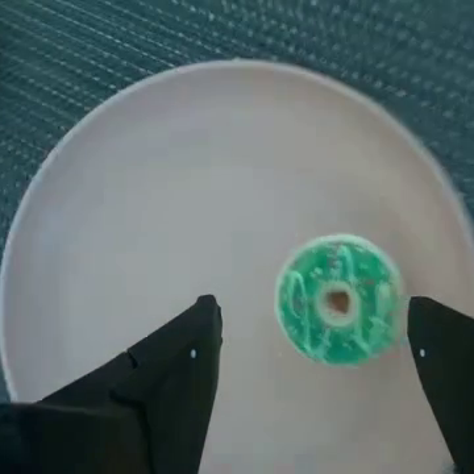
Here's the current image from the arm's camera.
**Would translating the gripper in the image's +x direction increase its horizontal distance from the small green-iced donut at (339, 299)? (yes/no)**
no

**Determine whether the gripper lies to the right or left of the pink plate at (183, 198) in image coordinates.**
right

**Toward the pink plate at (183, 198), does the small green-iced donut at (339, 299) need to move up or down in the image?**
up

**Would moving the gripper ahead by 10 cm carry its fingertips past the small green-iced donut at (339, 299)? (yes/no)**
yes

